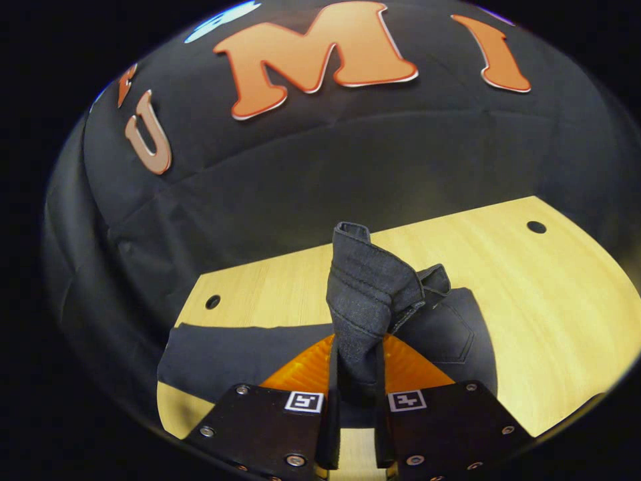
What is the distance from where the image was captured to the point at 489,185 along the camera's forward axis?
411 mm

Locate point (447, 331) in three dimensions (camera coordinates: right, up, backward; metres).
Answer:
(0.153, -0.130, -0.210)

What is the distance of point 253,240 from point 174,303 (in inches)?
17.70

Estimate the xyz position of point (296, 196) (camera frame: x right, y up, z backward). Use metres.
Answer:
(-0.055, 0.113, -0.476)

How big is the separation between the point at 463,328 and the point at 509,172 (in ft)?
1.598

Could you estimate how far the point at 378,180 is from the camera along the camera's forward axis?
0.439 meters

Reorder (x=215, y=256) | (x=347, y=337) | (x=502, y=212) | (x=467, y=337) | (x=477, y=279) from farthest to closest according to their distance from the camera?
(x=215, y=256), (x=502, y=212), (x=477, y=279), (x=467, y=337), (x=347, y=337)

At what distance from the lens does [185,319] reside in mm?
458

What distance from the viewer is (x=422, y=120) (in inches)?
13.08

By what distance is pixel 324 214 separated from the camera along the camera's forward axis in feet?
1.661

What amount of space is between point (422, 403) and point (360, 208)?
47.1 centimetres

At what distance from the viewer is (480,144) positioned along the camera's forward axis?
0.343 meters

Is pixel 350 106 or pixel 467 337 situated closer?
pixel 467 337

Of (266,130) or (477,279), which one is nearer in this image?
(477,279)

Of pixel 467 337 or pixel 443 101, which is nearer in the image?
pixel 467 337

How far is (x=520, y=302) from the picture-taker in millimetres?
209

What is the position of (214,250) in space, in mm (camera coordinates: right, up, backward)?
(-332, -31, -613)

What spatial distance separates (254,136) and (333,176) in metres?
0.198

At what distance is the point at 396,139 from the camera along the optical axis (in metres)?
0.370

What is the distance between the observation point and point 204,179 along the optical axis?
0.456 m

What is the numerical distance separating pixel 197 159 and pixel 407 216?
21.28 inches

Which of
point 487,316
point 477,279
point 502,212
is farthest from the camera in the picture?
point 502,212

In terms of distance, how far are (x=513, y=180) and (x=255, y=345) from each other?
74.3cm
